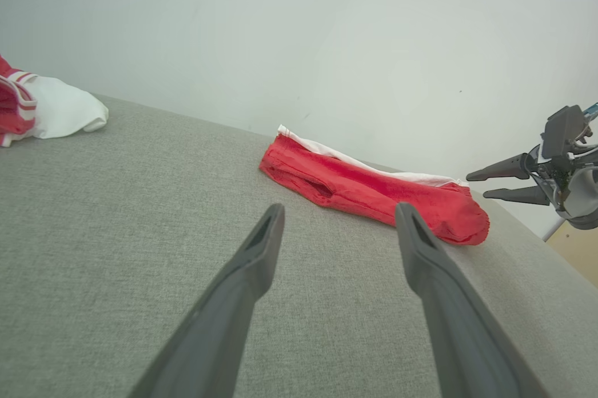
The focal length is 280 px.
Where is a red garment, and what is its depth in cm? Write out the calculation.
Position in the image: (347, 188)
Endpoints: (262, 158), (489, 223)
Apparent size = √((489 - 262)² + (223 - 158)²) = 236 px
Real size ≈ 28.2 cm
Depth = focal length · real size / apparent size = 280 · 28.2 / 236 = 33.5 cm
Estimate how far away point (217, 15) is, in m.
0.528
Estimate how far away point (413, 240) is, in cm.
8.4
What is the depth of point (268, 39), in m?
0.572
